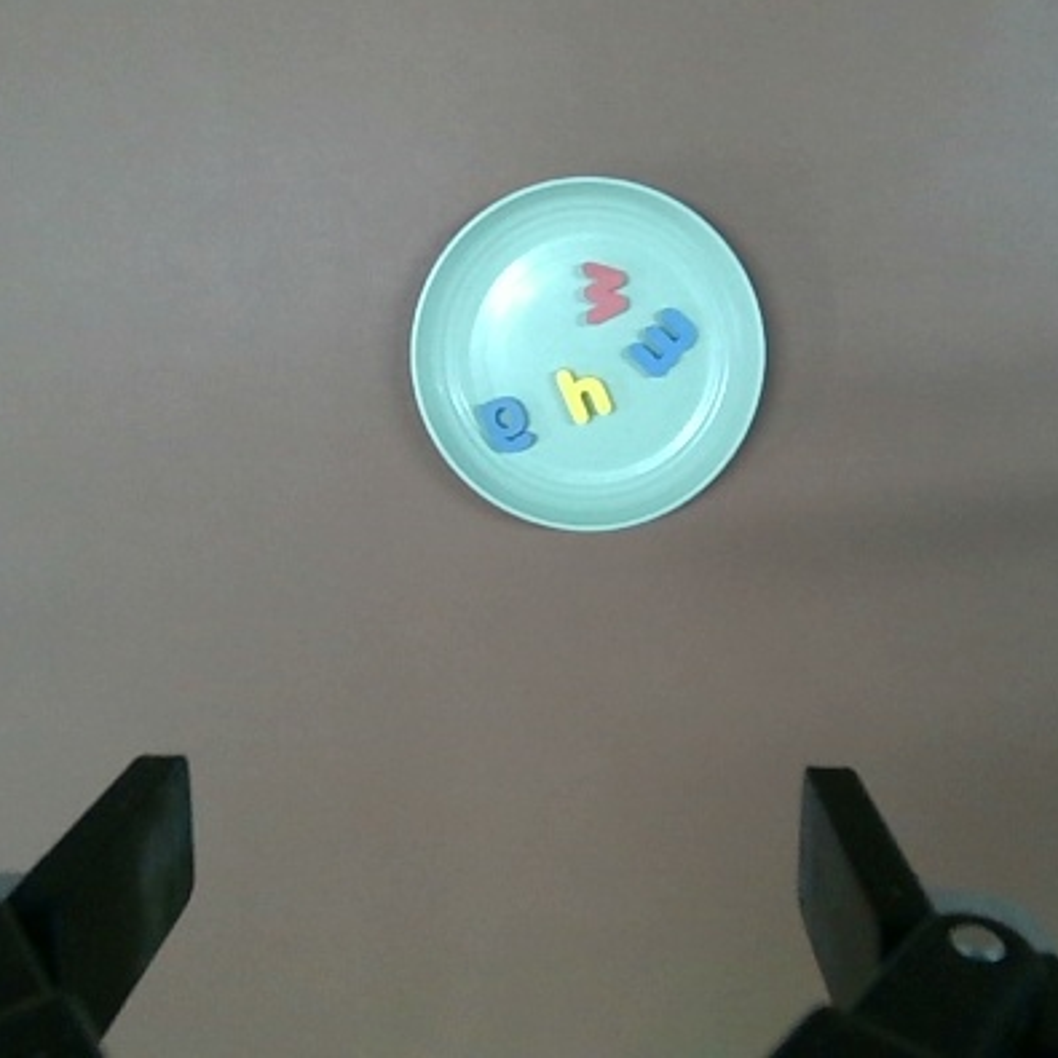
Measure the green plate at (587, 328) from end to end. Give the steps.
Real size ≈ 20.0 cm
Edge pixels: (411, 353), (764, 353)
Apparent size = 764 - 411 = 353 px
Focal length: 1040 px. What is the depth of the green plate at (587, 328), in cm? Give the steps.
Depth = focal length × real size / apparent size = 1040 × 20.0 / 353 = 58.9 cm
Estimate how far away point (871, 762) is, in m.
0.639
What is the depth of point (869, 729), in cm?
63.6
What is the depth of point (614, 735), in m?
0.642
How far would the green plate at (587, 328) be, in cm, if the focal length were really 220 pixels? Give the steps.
Depth = focal length × real size / apparent size = 220 × 20.0 / 353 = 12.5 cm
